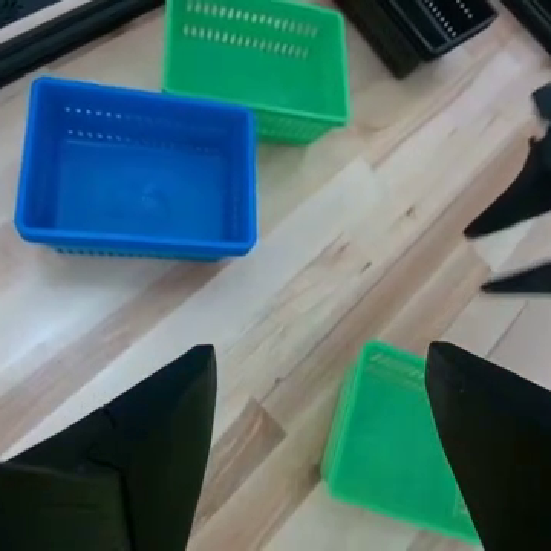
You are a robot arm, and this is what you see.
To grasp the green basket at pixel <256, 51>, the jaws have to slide left.
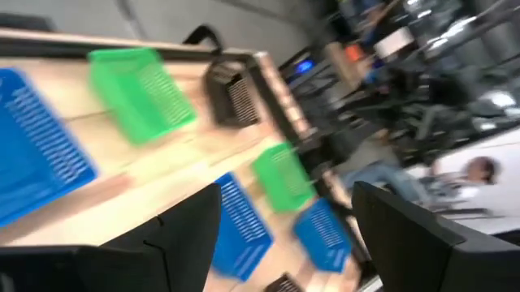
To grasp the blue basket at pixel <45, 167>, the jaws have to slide left.
